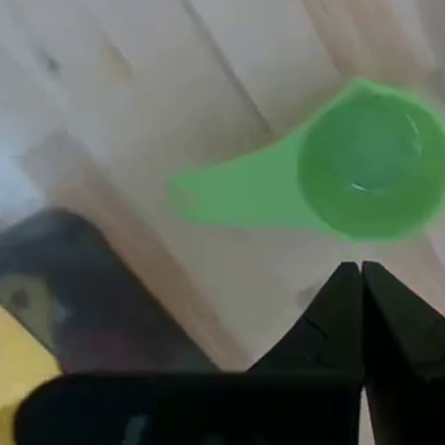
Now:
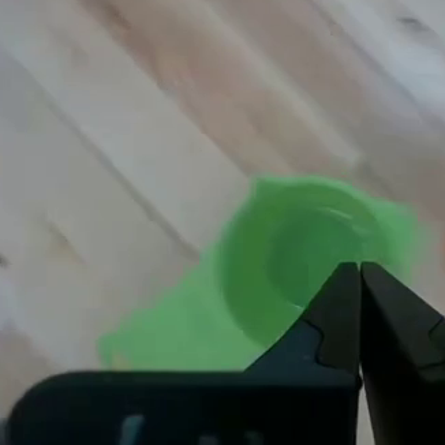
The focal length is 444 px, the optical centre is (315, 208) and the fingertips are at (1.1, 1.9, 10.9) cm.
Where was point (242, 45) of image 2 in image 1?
out of view
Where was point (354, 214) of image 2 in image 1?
[421, 132]
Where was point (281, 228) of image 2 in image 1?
[357, 124]
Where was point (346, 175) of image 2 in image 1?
[420, 79]
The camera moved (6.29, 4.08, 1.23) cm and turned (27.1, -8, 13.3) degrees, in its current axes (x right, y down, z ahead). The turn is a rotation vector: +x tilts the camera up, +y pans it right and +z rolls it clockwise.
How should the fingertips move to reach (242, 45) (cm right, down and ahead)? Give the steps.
In image 1: out of view, so can't triangulate
Depth ~ 20.9 cm
Right of the camera = (x - centre x) * depth / focal length = (242 - 315) * 20.9 / 444 = -3.4 cm
Down from the camera = (y - centre y) * depth / focal length = (45 - 208) * 20.9 / 444 = -7.7 cm
From the fingertips = (right, down, depth) - fingertips = (-3.4, -7.7, 20.9) - (1.1, 1.9, 10.9) = (-4.5, -9.6, 10.0) cm
Between the fingers? no
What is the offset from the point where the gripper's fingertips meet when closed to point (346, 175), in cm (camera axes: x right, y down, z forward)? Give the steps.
In image 1: (420, 79)
Lens distortion: small
Without the rotation = (420, 79) rotated by (-27.1, 8, -13.3) degrees = (475, 263)
Disparity in x = 475 - 346 = 129 px
Pixels from centre = 475 - 315 = 160 px
Depth = (focal length * move right - pixels from centre * move ahead) / disparity = (444 * 6.29 - 160 * 1.23) / 129 = (2792.76 - 196.8) / 129 = 2595.96 / 129 = 20.1 cm
Right of the camera = (x - centre x) * depth / focal length = (346 - 315) * 20.1 / 444 = 1.4 cm
Down from the camera = (y - centre y) * depth / focal length = (175 - 208) * 20.1 / 444 = -1.5 cm
From the fingertips = (right, down, depth) - fingertips = (1.4, -1.5, 20.1) - (1.1, 1.9, 10.9) = (0.3, -3.4, 9.2) cm
Between the fingers? no
